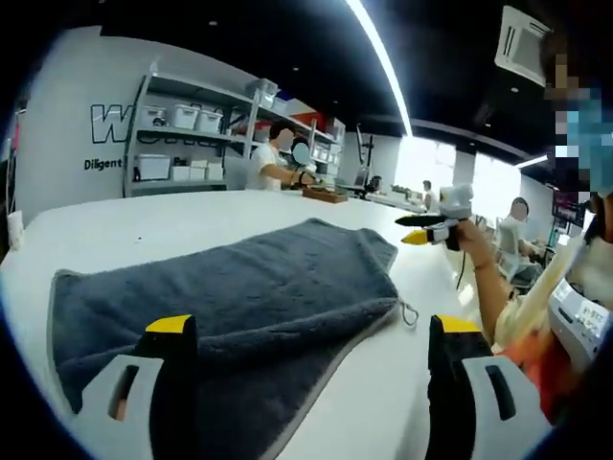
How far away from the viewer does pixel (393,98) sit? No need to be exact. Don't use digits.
Three hundred thirty-one centimetres.
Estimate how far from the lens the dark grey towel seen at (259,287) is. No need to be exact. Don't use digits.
Twenty-six centimetres.
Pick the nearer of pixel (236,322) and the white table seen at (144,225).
Pixel (236,322).
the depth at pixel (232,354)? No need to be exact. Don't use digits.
Thirteen centimetres.
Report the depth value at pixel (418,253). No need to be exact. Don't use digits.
Fifty-five centimetres.
